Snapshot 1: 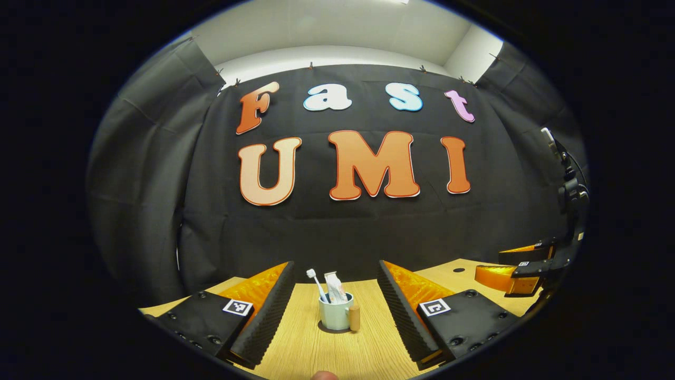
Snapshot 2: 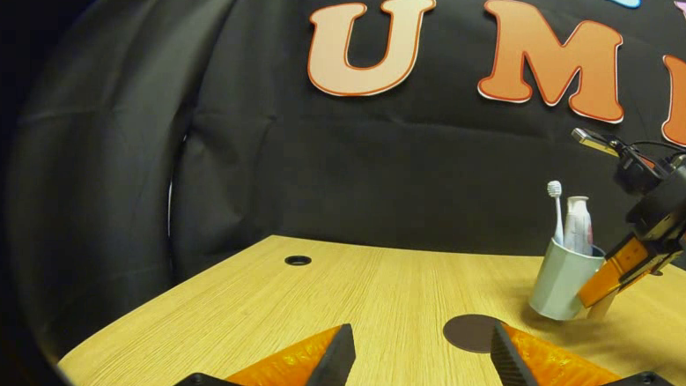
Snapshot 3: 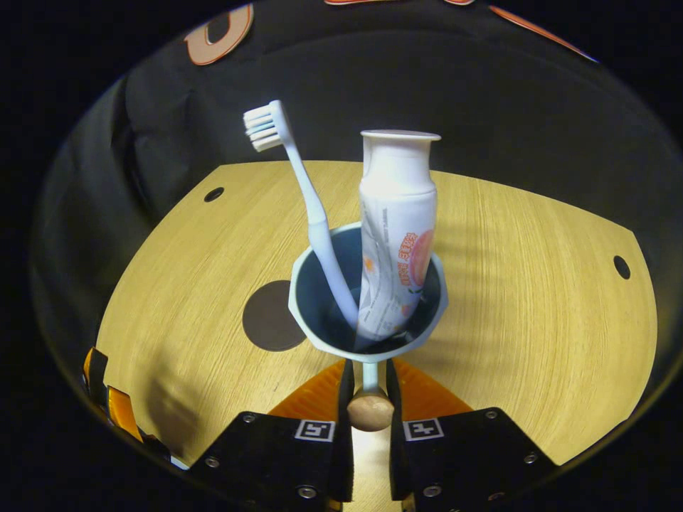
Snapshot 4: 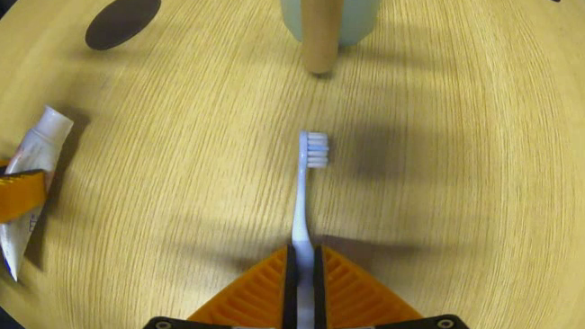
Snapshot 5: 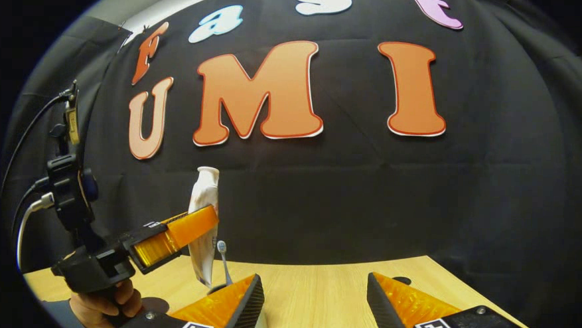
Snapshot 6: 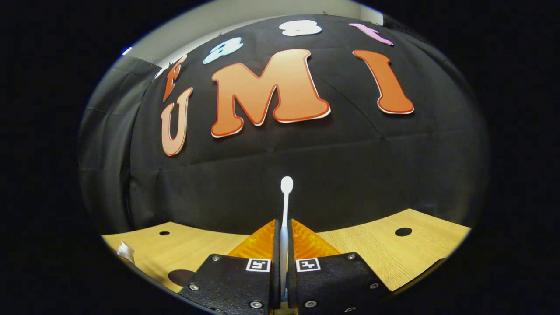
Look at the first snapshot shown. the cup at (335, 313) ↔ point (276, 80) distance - 120.4 centimeters
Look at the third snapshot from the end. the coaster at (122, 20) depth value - 22.1 centimeters
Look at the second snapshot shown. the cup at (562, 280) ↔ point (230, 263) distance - 58.7 centimeters
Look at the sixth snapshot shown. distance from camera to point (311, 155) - 36.5 centimeters
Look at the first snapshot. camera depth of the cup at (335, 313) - 28.8 centimeters
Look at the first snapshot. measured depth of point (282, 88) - 71.3 centimeters
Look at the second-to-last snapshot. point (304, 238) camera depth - 52.8 centimeters
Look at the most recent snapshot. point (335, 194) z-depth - 36.5 centimeters
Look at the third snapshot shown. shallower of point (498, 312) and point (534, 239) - point (498, 312)
